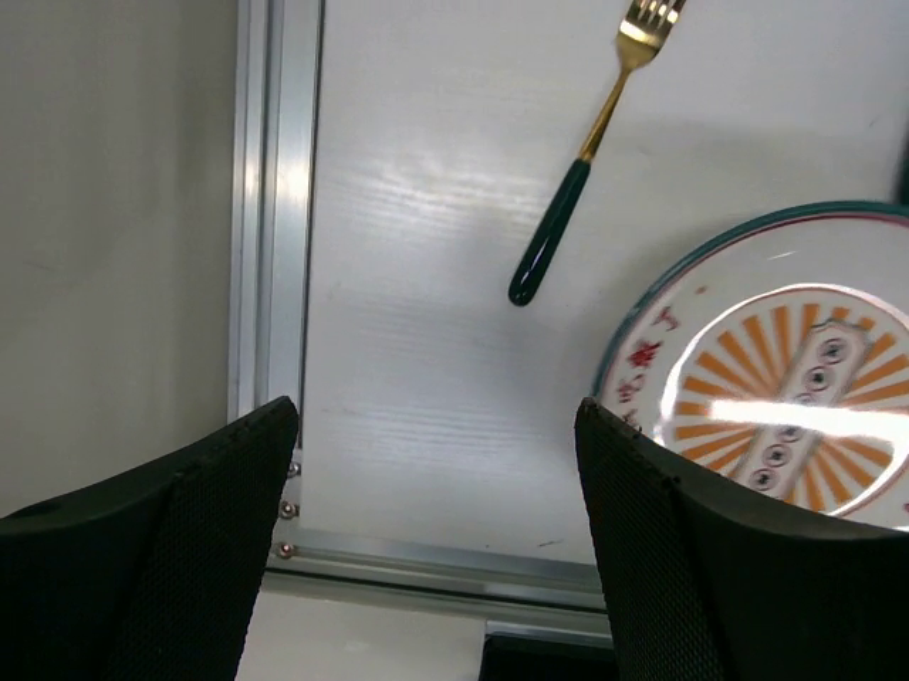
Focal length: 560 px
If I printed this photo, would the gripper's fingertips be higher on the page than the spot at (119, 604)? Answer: Yes.
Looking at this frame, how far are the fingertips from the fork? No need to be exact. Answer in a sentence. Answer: Distance from the claw tips to the fork is estimated at 0.25 m.
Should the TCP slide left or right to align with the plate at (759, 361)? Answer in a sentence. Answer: To reach the plate, the hand has to go right.
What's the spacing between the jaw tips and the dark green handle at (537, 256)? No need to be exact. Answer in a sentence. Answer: The gap from the gripper tips to the dark green handle at (537, 256) is around 0.17 m.
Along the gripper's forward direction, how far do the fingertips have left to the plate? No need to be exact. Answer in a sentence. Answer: The forward distance from the fingertips along the gripper's axis to the plate is 0.08 m.
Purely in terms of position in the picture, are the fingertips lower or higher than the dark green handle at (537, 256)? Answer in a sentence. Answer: In the picture, the fingertips appear lower than the dark green handle at (537, 256).
